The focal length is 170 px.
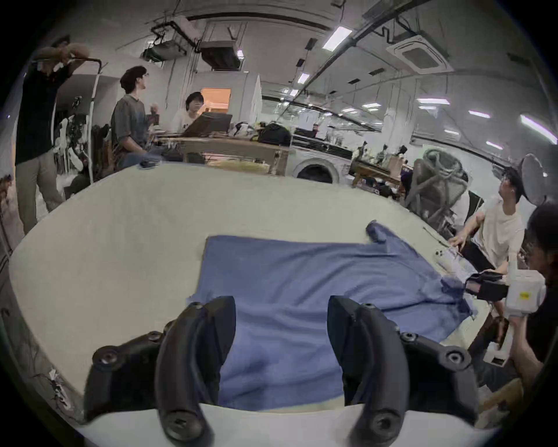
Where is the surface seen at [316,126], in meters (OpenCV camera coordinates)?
(0.399, -1.052, 1.553)

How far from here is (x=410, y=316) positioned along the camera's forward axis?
230 millimetres

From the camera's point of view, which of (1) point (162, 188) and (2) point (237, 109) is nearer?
(1) point (162, 188)

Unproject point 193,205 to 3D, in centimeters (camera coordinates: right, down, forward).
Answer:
(-25.9, -5.7, 45.7)

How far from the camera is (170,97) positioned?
3.58 metres

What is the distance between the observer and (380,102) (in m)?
4.86

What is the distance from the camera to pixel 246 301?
230 mm

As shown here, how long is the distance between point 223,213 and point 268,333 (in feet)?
1.13

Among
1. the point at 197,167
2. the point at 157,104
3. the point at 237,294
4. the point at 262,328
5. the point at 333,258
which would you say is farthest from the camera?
the point at 157,104

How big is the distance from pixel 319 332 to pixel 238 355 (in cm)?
11.7

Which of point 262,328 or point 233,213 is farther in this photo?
point 233,213

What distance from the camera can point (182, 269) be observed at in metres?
0.25

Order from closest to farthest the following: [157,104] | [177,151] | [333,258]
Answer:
[333,258] → [177,151] → [157,104]

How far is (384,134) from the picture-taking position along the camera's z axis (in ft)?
16.81

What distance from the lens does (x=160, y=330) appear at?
152 millimetres

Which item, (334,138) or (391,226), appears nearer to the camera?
(391,226)

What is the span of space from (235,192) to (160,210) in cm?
29.1

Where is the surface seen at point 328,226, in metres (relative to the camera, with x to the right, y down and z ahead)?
(0.157, 0.008, 0.511)

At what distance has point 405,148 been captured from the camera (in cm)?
320.0

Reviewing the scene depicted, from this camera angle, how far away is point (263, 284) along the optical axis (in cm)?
26.4

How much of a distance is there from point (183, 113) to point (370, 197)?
1991 mm

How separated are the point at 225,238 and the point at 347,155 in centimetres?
137.4

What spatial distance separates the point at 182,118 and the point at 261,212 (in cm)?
169.9
